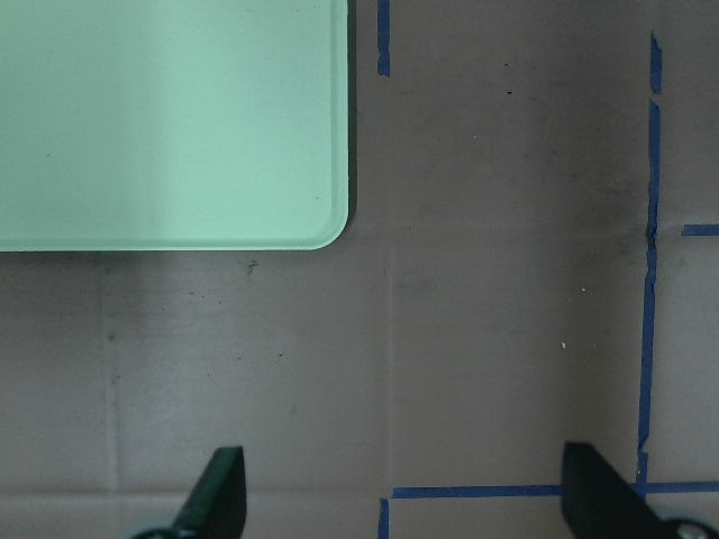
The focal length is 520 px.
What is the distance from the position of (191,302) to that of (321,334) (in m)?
0.116

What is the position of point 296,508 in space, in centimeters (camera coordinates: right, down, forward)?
(-5.9, 21.3, 46.7)

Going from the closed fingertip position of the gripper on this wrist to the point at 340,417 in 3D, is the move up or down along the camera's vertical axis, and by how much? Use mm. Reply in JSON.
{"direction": "down", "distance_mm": 73}

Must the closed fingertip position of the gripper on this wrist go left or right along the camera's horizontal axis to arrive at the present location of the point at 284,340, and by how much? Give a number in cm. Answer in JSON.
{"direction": "left", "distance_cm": 7.9}

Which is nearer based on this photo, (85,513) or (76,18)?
(76,18)

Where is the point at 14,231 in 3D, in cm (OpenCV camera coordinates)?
(-29.5, -3.2, 44.1)

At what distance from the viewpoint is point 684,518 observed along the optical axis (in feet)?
1.555

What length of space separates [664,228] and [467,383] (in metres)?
0.219

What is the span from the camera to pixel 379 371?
460mm

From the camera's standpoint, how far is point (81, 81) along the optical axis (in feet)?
1.421

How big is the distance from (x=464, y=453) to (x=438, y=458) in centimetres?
2.4

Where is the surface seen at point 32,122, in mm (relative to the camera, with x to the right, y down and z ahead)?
(-276, -123, 435)

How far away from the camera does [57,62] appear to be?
43.1 cm

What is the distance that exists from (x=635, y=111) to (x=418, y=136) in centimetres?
18.8

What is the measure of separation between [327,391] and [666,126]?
1.225 feet

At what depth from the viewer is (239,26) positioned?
1.430ft

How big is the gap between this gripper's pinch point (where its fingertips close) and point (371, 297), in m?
0.297

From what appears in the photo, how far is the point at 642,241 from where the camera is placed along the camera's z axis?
45.6 cm

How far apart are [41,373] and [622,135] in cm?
54.5

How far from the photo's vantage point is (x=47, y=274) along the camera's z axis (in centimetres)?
44.9

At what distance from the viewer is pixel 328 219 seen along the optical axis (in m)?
0.449

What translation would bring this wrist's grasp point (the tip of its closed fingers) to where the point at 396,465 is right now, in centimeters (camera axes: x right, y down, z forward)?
(1.9, 11.7, 30.6)

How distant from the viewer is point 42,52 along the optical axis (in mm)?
430
